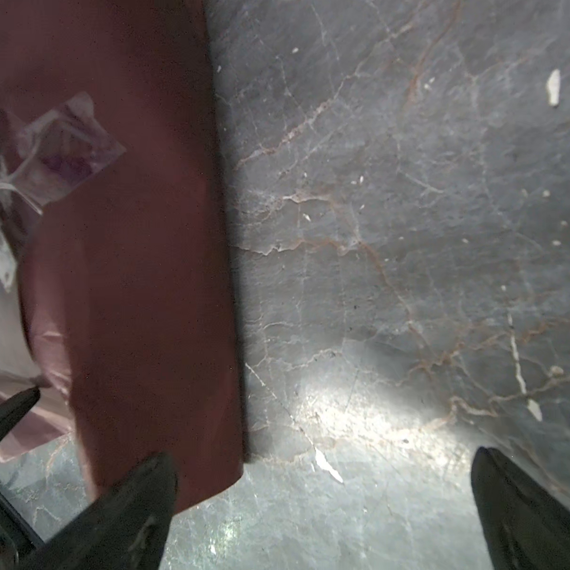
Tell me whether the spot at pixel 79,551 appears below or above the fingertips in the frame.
Below.
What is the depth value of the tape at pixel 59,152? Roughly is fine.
10 centimetres.
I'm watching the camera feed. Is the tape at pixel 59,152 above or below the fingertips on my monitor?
Above.
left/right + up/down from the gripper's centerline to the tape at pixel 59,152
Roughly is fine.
Left 9 centimetres and up 8 centimetres.
